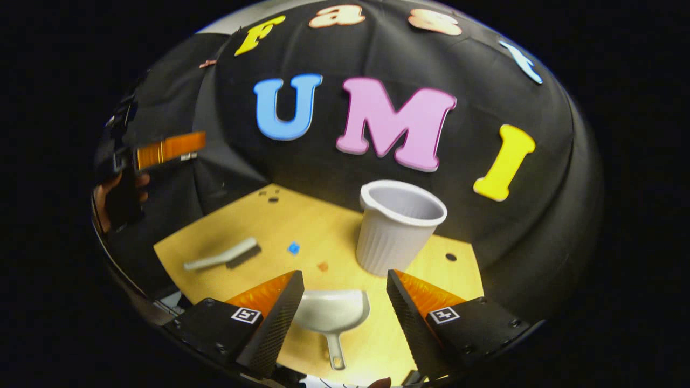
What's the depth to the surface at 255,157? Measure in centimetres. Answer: 80.7 centimetres.
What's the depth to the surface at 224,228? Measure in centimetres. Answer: 55.9 centimetres.
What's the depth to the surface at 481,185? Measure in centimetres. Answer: 48.4 centimetres.
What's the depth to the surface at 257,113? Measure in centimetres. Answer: 62.1 centimetres.
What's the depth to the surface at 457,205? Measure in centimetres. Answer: 56.5 centimetres.
